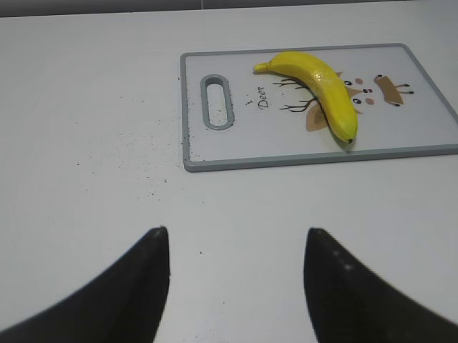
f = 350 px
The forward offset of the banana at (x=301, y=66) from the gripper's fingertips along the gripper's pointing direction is 40.0 cm.
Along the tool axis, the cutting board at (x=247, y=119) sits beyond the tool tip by 35.1 cm.
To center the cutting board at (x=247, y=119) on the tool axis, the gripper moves 1.7 cm to the right and 3.8 cm down.
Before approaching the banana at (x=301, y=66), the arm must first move 9.3 cm to the right and 2.6 cm up.
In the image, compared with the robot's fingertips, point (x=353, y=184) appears higher.
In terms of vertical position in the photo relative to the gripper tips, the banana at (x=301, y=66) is further up.
